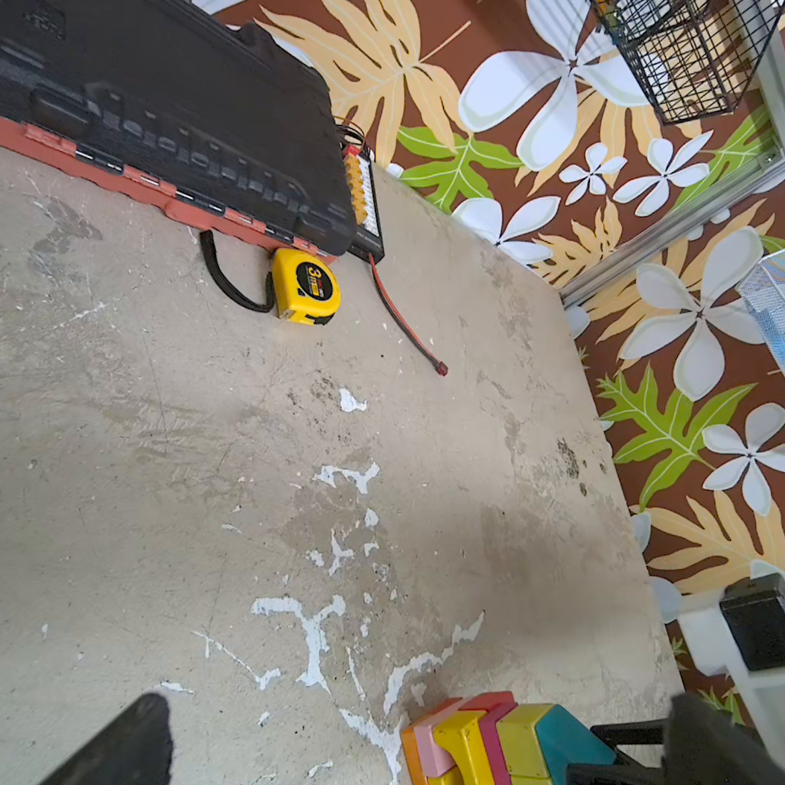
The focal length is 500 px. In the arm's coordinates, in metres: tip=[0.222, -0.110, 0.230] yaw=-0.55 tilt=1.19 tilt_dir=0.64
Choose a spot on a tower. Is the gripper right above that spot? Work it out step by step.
Tower: at (480, 773)
Where the gripper would land: (78, 768)
Error right in the picture ~ 0.211 m
Error up in the picture ~ 0.000 m
Picture right, in the arm's axes = (cos(yaw), sin(yaw)) = (cos(-0.55), sin(-0.55)) = (0.853, -0.523)
Picture up, in the arm's axes = (-sin(yaw), cos(yaw)) = (0.523, 0.853)
Move = error right * picture right + error up * picture up = 0.211 * (0.853, -0.523) + 0.000 * (0.523, 0.853) = (0.180, -0.110) m
Target = tip + move = (0.222, -0.110) + (0.180, -0.110) = (0.402, -0.220) m
Length of the move = sqrt(0.180**2 + (-0.110)**2) = 0.211 m
Lined up (within 0.02 m)? 0.211 >= 0.02, so no
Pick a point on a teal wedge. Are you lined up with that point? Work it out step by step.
Teal wedge: at (561, 747)
Where the gripper would land: (78, 768)
Error right in the picture ~ 0.224 m
Error up in the picture ~ 0.011 m
Picture right, in the arm's axes = (cos(yaw), sin(yaw)) = (cos(-0.55), sin(-0.55)) = (0.853, -0.523)
Picture up, in the arm's axes = (-sin(yaw), cos(yaw)) = (0.523, 0.853)
Move = error right * picture right + error up * picture up = 0.224 * (0.853, -0.523) + 0.011 * (0.523, 0.853) = (0.197, -0.108) m
Target = tip + move = (0.222, -0.110) + (0.197, -0.108) = (0.419, -0.218) m
Length of the move = sqrt(0.197**2 + (-0.108)**2) = 0.225 m
Lined up (within 0.02 m)? 0.225 >= 0.02, so no
